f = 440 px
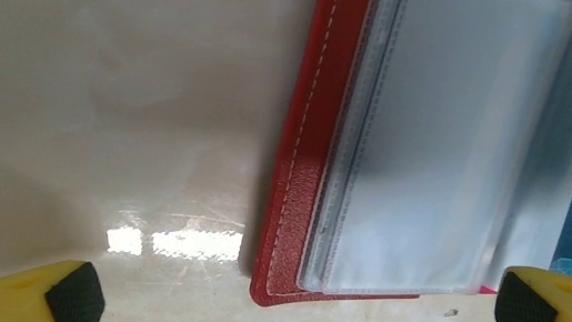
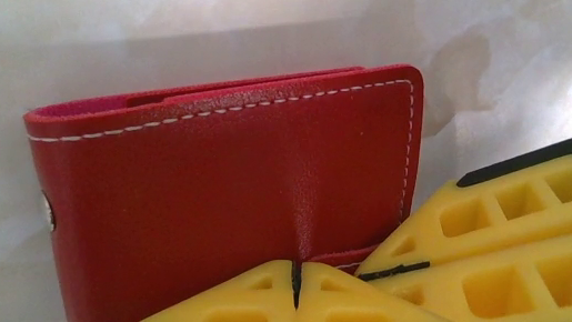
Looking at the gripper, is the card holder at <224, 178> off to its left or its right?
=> Left, judging by the image.
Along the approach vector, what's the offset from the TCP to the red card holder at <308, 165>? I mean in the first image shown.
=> About 2.5 cm.
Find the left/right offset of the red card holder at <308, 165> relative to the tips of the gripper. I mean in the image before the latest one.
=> It's 0.3 cm right.
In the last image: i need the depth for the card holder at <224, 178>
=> Roughly 7.9 cm.
